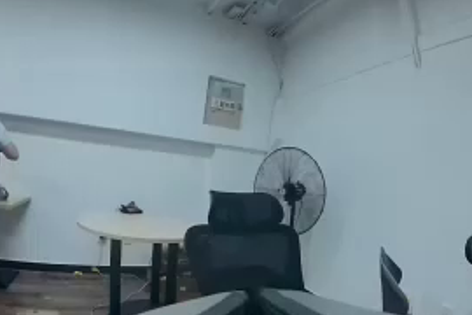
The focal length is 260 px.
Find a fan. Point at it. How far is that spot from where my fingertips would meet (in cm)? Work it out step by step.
Where the fingertips would meet: pixel (265, 277), depth: about 11.0 cm
Fan: pixel (291, 175), depth: about 234.4 cm
Ahead = object depth - fingertip depth = 234.4 - 11.0 = 223.4 cm
Right of the fingertips: about 38.7 cm
Down from the fingertips: about 12.7 cm
Total distance = sqrt(ahead^2 + right^2 + down^2) = sqrt(223.4^2 + 38.7^2 + 12.7^2) = 227.1 cm
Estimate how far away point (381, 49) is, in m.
1.959
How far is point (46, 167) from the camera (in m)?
2.147
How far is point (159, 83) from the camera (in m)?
2.613
